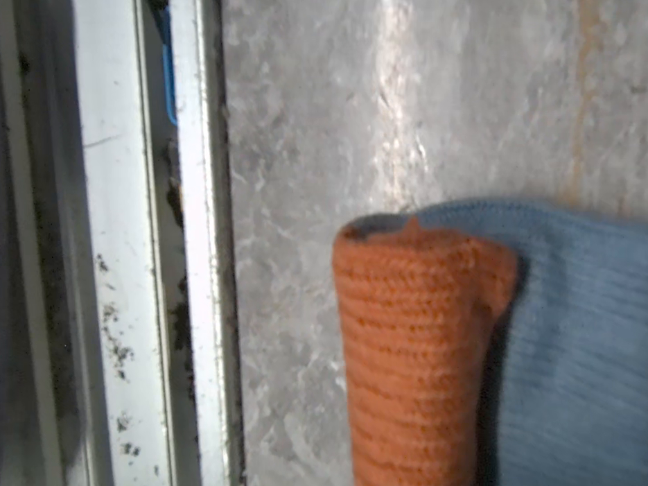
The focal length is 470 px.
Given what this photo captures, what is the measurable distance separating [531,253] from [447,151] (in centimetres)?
2.6

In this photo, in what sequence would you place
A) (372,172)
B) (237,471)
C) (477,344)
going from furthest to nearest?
1. (237,471)
2. (372,172)
3. (477,344)

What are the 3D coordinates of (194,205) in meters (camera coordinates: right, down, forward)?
(-0.029, -0.008, 0.118)

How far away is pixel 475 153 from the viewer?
0.284ft

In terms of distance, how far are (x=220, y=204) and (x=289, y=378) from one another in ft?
0.135

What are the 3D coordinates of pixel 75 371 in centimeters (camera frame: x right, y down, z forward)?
(-6.5, 3.3, 13.9)

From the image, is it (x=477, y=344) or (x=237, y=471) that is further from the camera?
(x=237, y=471)

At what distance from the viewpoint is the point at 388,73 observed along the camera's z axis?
9.4cm

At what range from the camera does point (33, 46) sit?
0.447ft

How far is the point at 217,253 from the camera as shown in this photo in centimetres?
11.6

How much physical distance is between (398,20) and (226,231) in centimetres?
5.8

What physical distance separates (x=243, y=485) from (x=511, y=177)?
9.5 cm

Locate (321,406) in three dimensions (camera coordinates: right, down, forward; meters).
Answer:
(0.000, 0.035, 0.106)

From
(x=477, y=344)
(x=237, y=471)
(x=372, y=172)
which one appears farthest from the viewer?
(x=237, y=471)

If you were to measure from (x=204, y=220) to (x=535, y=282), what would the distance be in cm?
7.6

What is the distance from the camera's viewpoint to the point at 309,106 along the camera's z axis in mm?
103

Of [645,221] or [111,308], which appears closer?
[645,221]

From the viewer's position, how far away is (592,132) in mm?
77

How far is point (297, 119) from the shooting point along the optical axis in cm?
10.4

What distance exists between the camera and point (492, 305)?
74 millimetres

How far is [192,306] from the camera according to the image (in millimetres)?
120

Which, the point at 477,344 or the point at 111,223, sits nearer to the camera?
the point at 477,344

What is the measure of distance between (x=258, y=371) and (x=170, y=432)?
3.2cm
